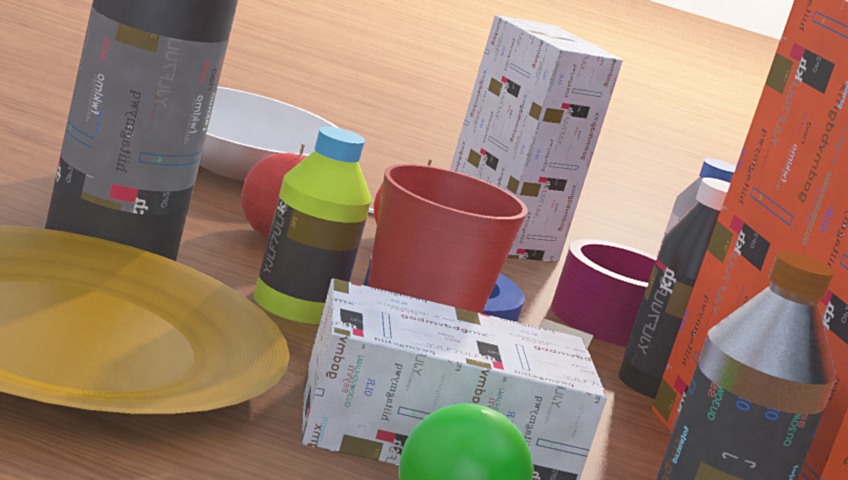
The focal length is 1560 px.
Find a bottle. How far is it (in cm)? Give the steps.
Position in the image: (315, 228)
Edge pixels: (293, 319), (343, 129)
Size in the image = sqrt((343 - 293)**2 + (319 - 129)**2) = 196 px
Real size ~ 12.5 cm
Depth = focal length * real size / size in the image = 1560 * 12.5 / 196 = 99.5 cm
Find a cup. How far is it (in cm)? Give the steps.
Position in the image: (442, 237)
Edge pixels: (377, 220), (508, 252)
Size in the image = sqrt((508 - 377)**2 + (252 - 220)**2) = 135 px
Real size ~ 8.2 cm
Depth = focal length * real size / size in the image = 1560 * 8.2 / 135 = 94.8 cm
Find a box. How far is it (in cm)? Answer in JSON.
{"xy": [536, 125], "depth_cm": 120.8}
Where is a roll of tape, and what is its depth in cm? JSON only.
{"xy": [601, 290], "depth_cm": 111.3}
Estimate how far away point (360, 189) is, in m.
0.984
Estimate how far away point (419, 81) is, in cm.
180.9
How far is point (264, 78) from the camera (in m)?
1.609
